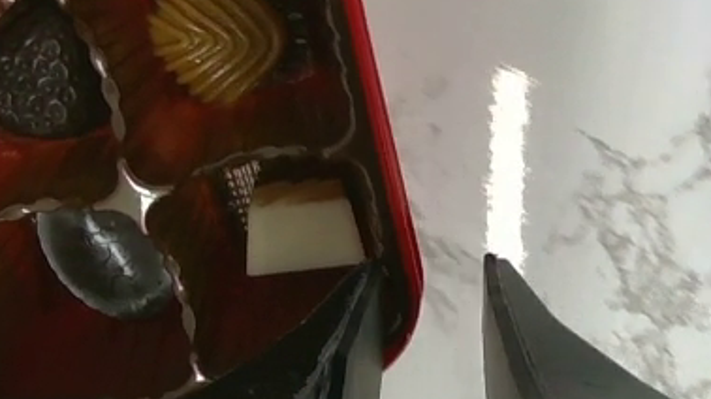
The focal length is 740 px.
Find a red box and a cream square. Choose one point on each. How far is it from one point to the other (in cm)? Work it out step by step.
Red box: pixel (356, 51), depth ≈ 12.1 cm
Cream square: pixel (298, 228), depth ≈ 14.0 cm
Offset across the image ≈ 3.3 cm
Depth offset = 14.0 - 12.1 = 1.9 cm
Straight-line distance = √(offset across the image² + depth offset²) = √(3.3² + 1.9²) = 3.8 cm
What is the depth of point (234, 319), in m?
0.14
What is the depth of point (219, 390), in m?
0.09
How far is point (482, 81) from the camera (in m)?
0.19
